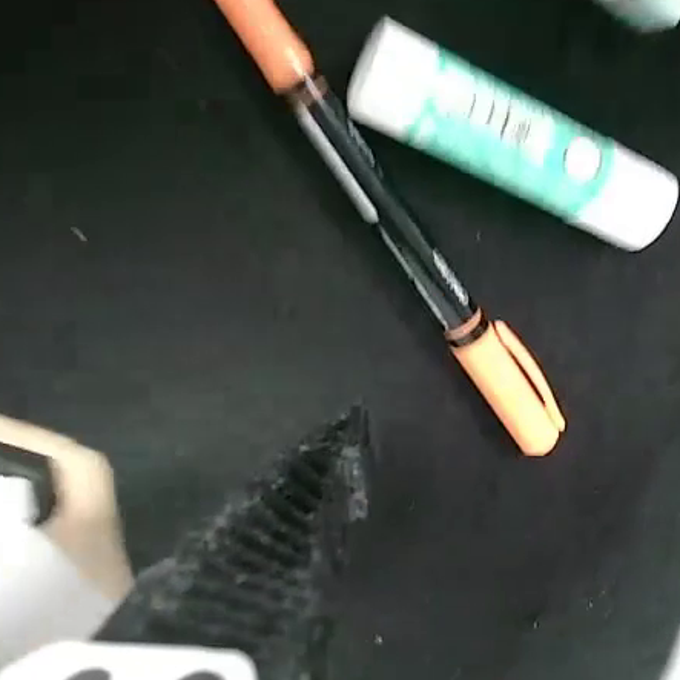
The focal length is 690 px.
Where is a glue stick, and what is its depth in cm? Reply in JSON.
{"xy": [416, 92], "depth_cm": 15.6}
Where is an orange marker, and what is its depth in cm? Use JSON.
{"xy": [487, 349], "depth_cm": 18.5}
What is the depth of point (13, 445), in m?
0.17
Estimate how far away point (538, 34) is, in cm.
17.4
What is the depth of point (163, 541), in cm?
18.3
